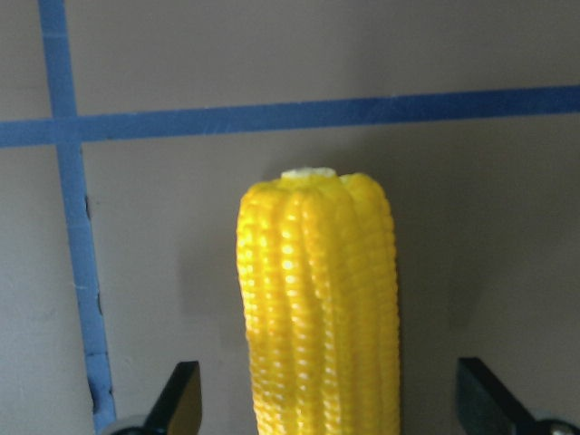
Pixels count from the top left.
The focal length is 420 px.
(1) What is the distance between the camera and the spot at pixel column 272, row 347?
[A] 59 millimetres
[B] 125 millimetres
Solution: B
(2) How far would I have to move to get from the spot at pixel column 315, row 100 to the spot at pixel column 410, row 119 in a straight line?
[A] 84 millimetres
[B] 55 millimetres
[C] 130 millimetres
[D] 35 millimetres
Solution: D
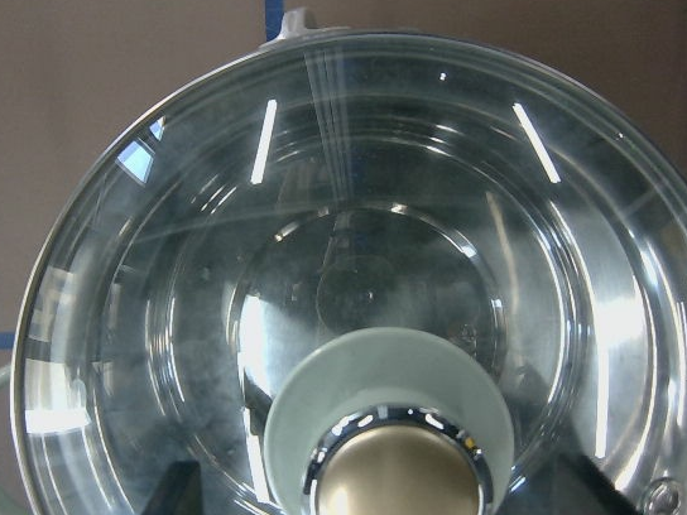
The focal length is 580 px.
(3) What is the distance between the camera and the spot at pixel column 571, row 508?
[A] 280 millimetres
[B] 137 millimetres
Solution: B
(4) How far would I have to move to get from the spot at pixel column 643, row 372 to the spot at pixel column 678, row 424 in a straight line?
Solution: 19 millimetres
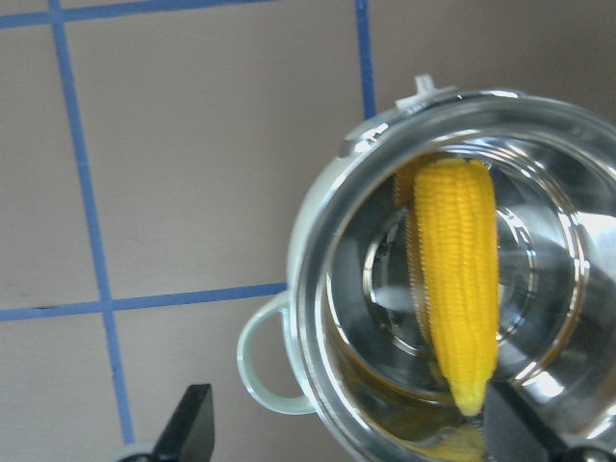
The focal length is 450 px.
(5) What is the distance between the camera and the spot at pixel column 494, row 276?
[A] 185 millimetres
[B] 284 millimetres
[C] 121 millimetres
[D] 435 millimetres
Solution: B
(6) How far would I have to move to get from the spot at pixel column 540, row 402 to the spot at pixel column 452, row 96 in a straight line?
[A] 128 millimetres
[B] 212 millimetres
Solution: B
